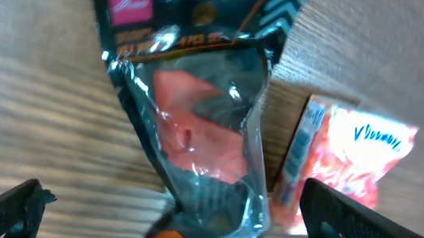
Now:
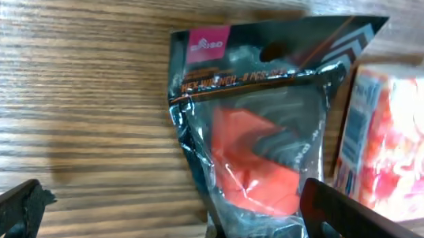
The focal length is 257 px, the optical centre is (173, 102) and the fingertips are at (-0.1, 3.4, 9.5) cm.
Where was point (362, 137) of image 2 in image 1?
[304, 154]
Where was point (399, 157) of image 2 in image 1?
[329, 174]
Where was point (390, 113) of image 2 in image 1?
[328, 135]
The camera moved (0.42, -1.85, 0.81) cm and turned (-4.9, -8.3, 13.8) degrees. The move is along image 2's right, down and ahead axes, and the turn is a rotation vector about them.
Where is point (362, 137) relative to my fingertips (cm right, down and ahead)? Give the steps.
Same point in image 1: (304, 154)
Lens distortion: small
Corrected for the turn = (304, 154) rotated by (4.9, 8.3, -13.8) degrees = (360, 95)
Shift in y = 95 - 137 = -42 px
Pixels from centre = 95 - 102 = -7 px
Depth = (focal length * move down - pixels from centre * move ahead) / shift = (257 * (-1.85) - (-7) * 0.81) / (-42) = (-475.45 - (-5.67)) / (-42) = -469.78 / (-42) = 11.2 cm
Right of the camera ~ 8.4 cm
Down from the camera ~ 1.6 cm
From the fingertips = (right, down, depth) - fingertips = (8.4, 1.6, 11.2) - (-0.1, 3.4, 9.5) = (8.5, -1.8, 1.7) cm
If I closed now, would that point be between the fingertips? no
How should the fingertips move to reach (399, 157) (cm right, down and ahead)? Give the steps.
Same point in image 1: (329, 174)
Lens distortion: small
Corrected for the turn = (329, 174) rotated by (4.9, 8.3, -13.8) degrees = (394, 110)
Shift in y = 110 - 157 = -47 px
Pixels from centre = 110 - 102 = 8 px
Depth = (focal length * move down - pixels from centre * move ahead) / shift = (257 * (-1.85) - 8 * 0.81) / (-47) = (-475.45 - 6.48) / (-47) = -481.93 / (-47) = 10.3 cm
Right of the camera = (x - centre x) * depth / focal length = (399 - 173) * 10.3 / 257 = 9.1 cm
Down from the camera = (y - centre y) * depth / focal length = (157 - 102) * 10.3 / 257 = 2.2 cm
From the fingertips = (right, down, depth) - fingertips = (9.1, 2.2, 10.3) - (-0.1, 3.4, 9.5) = (9.2, -1.2, 0.8) cm
If I closed now, would that point be between the fingertips? no
